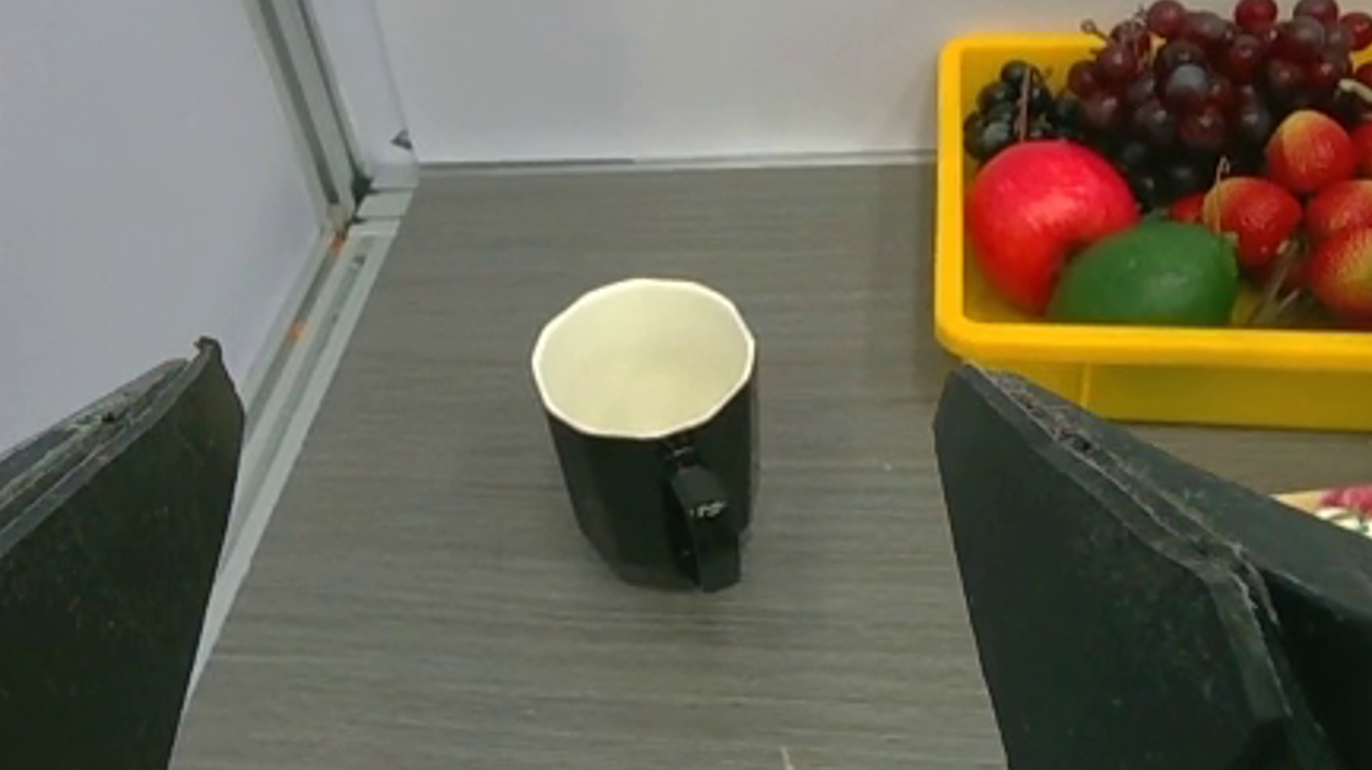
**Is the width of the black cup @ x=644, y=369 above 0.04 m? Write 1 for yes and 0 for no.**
1

